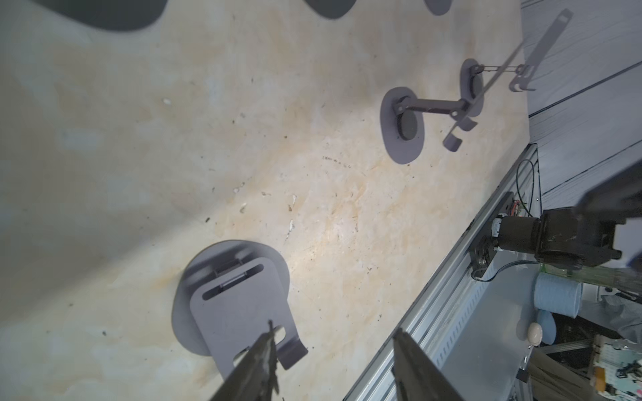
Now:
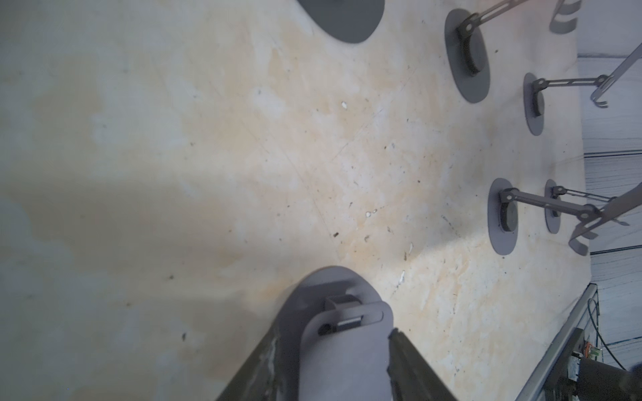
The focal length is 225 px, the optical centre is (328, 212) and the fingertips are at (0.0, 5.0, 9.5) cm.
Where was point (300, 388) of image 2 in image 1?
[204, 336]
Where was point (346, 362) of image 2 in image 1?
[240, 305]
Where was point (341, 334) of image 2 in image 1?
[228, 291]
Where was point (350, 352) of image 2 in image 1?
[239, 299]
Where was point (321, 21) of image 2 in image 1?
[93, 19]
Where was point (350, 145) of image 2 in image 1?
[190, 138]
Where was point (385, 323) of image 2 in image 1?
[268, 270]
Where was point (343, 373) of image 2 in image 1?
[238, 313]
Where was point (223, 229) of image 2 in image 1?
[96, 257]
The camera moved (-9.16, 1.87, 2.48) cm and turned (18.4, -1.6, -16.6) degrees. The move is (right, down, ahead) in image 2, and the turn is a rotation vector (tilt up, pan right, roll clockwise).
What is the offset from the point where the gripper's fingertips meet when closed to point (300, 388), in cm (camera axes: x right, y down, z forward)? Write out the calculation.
In image 1: (204, 336)
Lens distortion: small
With the camera's turn undone = (204, 336) rotated by (-18.4, 1.6, 16.6) degrees = (135, 394)
Disparity in x = 135 - 300 = -165 px
Pixels from centre = 135 - 328 = -193 px
Depth = (focal length * move right - pixels from centre * move ahead) / disparity = (225 * (-9.16) - (-193) * 2.48) / (-165) = (-2061 - (-478.64)) / (-165) = -1582.36 / (-165) = 9.6 cm
Right of the camera: about -1.2 cm
Down from the camera: about 7.0 cm
Offset = (right, down, depth) - fingertips = (-1.2, 7.0, 9.6) - (0.0, 5.0, 9.5) = (-1.2, 2.0, 0.1) cm
If I closed now, would that point be between the fingertips? maybe
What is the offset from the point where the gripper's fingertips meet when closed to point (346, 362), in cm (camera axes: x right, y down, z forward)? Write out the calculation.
In image 1: (240, 305)
Lens distortion: small
With the camera's turn undone = (240, 305) rotated by (-18.4, 1.6, 16.6) degrees = (193, 366)
Disparity in x = 193 - 346 = -153 px
Pixels from centre = 193 - 328 = -135 px
Depth = (focal length * move right - pixels from centre * move ahead) / disparity = (225 * (-9.16) - (-135) * 2.48) / (-153) = (-2061 - (-334.8)) / (-153) = -1726.2 / (-153) = 11.3 cm
Right of the camera: about 0.9 cm
Down from the camera: about 7.0 cm
Offset = (right, down, depth) - fingertips = (0.9, 7.0, 11.3) - (0.0, 5.0, 9.5) = (0.9, 2.0, 1.8) cm
If I closed now, would that point be between the fingertips? no
